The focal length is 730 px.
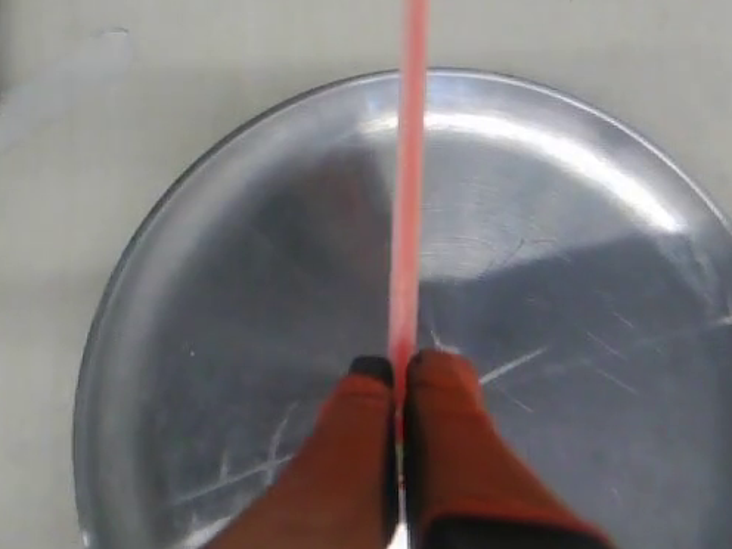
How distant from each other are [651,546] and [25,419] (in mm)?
224

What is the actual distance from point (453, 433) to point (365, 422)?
0.44 inches

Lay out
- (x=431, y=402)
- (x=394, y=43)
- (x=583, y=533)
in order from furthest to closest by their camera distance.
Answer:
1. (x=394, y=43)
2. (x=431, y=402)
3. (x=583, y=533)

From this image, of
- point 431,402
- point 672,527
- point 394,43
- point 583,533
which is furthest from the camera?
point 394,43

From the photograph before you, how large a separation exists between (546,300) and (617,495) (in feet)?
0.241

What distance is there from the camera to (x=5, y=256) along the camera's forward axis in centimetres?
27.8

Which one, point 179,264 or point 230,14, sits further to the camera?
point 230,14

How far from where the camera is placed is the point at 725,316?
0.900 feet

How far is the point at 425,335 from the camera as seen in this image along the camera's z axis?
275 mm

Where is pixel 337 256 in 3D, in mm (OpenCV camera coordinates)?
(-11, -7, 278)

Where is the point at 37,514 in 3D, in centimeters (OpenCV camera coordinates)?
(-11.1, 8.1, 26.3)

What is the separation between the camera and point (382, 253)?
27.9cm

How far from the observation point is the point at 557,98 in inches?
10.60

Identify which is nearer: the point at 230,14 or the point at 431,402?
the point at 431,402

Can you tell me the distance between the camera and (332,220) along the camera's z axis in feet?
0.913

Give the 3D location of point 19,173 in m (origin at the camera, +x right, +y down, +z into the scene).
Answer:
(-0.130, -0.039, 0.283)

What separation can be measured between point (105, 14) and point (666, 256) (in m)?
0.242

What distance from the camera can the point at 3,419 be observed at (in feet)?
0.880

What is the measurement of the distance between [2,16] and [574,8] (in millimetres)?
233

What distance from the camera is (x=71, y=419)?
0.269 meters

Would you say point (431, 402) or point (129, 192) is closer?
point (431, 402)

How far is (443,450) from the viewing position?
0.286 ft

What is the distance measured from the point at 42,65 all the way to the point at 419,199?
158 millimetres
